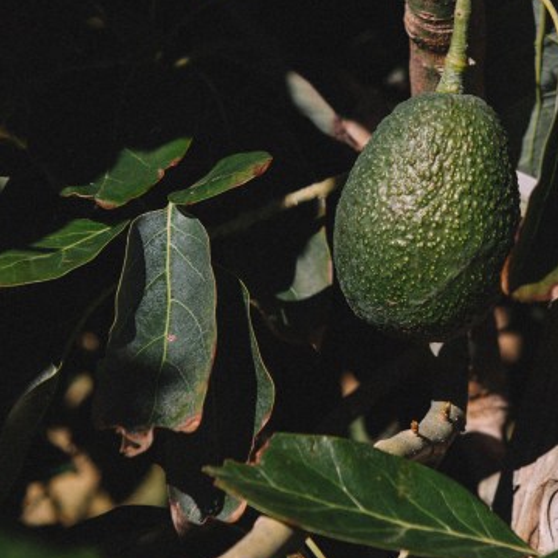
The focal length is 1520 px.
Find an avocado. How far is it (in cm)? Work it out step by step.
Location: (427, 217)
Opposite edges: (402, 332), (454, 93)
Apparent size = sqrt((454 - 402)^2 + (332 - 93)^2) = 245 px
Physical size: about 10.0 cm
Depth = focal length * physical size / apparent size = 1520 * 10.0 / 245 = 62.0 cm
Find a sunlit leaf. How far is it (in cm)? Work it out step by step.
Location: (369, 501)
Opposite edges: (208, 470), (527, 547)
Apparent size = sqrt((527 - 208)^2 + (547 - 470)^2) = 328 px
Physical size: about 12.6 cm
Depth = focal length * physical size / apparent size = 1520 * 12.6 / 328 = 58.4 cm
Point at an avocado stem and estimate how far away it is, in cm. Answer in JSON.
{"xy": [462, 24], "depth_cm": 62.4}
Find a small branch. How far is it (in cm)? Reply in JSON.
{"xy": [289, 537], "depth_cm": 56.9}
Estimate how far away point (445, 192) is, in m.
0.610
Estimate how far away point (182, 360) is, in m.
0.644
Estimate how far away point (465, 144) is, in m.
0.613
